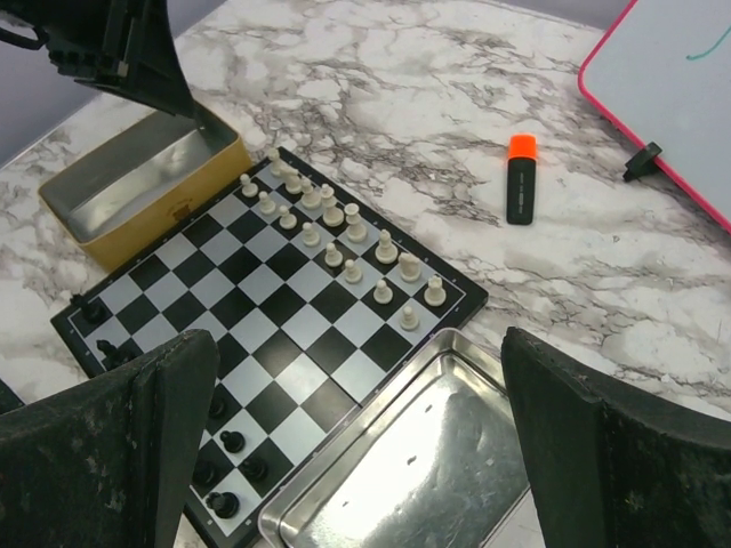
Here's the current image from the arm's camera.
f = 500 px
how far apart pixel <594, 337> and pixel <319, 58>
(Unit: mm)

480 millimeters

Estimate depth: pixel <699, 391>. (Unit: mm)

365 millimeters

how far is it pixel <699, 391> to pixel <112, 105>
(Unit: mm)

714 millimeters

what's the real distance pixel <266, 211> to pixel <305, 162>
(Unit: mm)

74 millimeters

